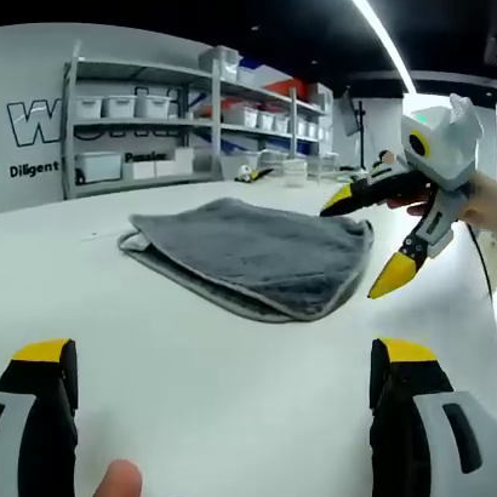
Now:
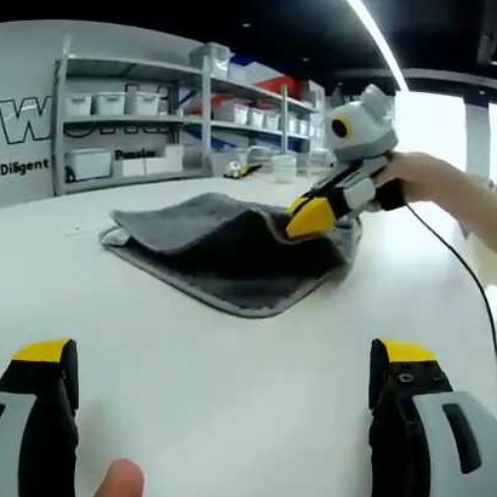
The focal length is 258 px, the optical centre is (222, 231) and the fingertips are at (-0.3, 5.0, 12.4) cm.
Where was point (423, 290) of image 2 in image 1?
[432, 293]
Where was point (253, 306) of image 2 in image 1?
[269, 311]
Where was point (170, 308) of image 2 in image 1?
[182, 312]
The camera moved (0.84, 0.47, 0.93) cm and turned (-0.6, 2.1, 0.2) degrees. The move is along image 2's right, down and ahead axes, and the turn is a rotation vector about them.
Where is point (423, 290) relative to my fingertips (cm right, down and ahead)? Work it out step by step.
In image 1: (432, 293)
Lens distortion: too large to triangulate
Estimated depth ≈ 21.6 cm
Right of the camera ≈ 22.4 cm
Down from the camera ≈ 6.5 cm
Offset = (right, down, depth) - fingertips = (22.4, 6.5, 21.6) - (-0.3, 5.0, 12.4) = (22.7, 1.5, 9.2) cm
Is that point where the fingertips would close? no
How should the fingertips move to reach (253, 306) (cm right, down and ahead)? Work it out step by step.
In image 1: (269, 311)
Lens distortion: small
Corrected for the turn = (269, 311) rotated by (0.6, -2.1, -0.2) degrees = (259, 307)
Parallax in x = 259 - 253 = 6 px, too small to triangulate
Estimated depth ≈ 20.5 cm
Right of the camera ≈ 2.6 cm
Down from the camera ≈ 6.1 cm
Offset = (right, down, depth) - fingertips = (2.6, 6.1, 20.5) - (-0.3, 5.0, 12.4) = (2.9, 1.1, 8.1) cm
Is that point where the fingertips would close? no
